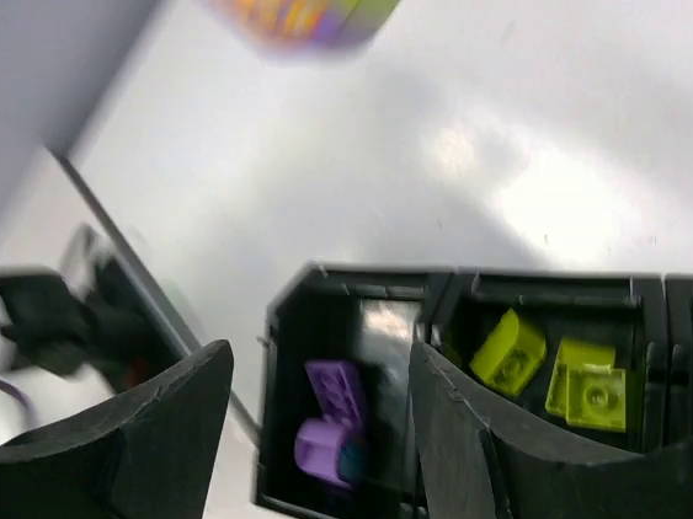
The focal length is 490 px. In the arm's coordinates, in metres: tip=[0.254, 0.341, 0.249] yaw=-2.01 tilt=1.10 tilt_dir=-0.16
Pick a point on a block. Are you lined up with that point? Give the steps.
Block: pixel (507, 359)
Where the gripper would land if lowered straight down: (478, 359)
Offset right in the picture ≈ 0.019 m
Offset up in the picture ≈ 0.000 m
Picture right, in the arm's axes = (cos(yaw), sin(yaw)) = (cos(-2.01), sin(-2.01)) = (-0.425, -0.905)
Picture up, in the arm's axes = (-sin(yaw), cos(yaw)) = (0.905, -0.425)
Move = offset right × picture right + offset up × picture up = 0.019 × (-0.425, -0.905) + 0.000 × (0.905, -0.425) = (-0.008, -0.017) m
Goal = tip + move = (0.254, 0.341) + (-0.008, -0.017) = (0.246, 0.324) m
Distance to move = √((-0.008)² + (-0.017)²) = 0.019 m
Lined up (within 0.02 m)? 0.019 < 0.02, so yes
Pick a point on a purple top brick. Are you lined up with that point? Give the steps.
Purple top brick: pixel (335, 381)
Where the gripper would land if lowered straight down: (478, 359)
Offset right in the picture ≈ -0.111 m
Offset up in the picture ≈ -0.016 m
Picture right, in the arm's axes = (cos(yaw), sin(yaw)) = (cos(-2.01), sin(-2.01)) = (-0.425, -0.905)
Picture up, in the arm's axes = (-sin(yaw), cos(yaw)) = (0.905, -0.425)
Move = offset right × picture right + offset up × picture up = -0.111 × (-0.425, -0.905) + (-0.016) × (0.905, -0.425) = (0.033, 0.107) m
Goal = tip + move = (0.254, 0.341) + (0.033, 0.107) = (0.287, 0.448) m
Distance to move = √(0.033² + 0.107²) = 0.112 m
Lined up (within 0.02 m)? 0.112 ≥ 0.02, so no
